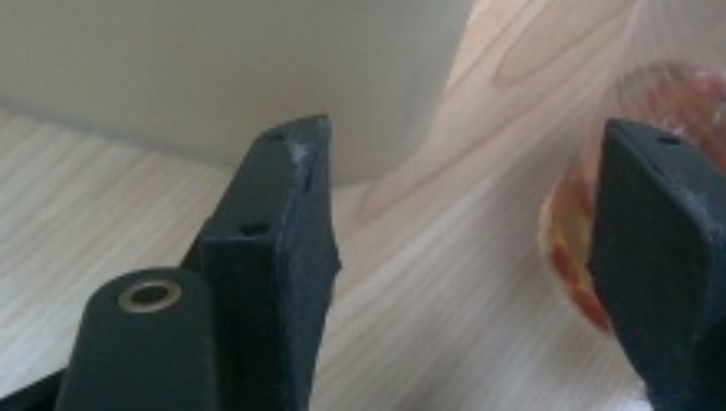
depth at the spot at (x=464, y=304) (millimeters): 147
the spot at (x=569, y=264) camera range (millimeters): 141
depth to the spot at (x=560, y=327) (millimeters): 146
